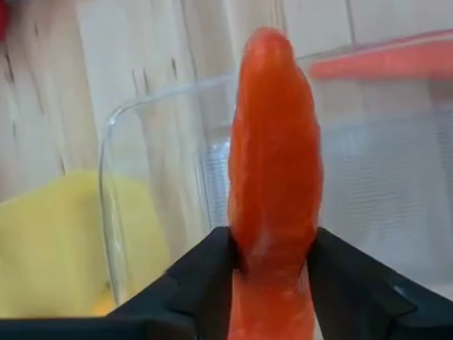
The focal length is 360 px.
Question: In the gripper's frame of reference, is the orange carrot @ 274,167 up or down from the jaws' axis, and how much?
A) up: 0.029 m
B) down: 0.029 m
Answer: A

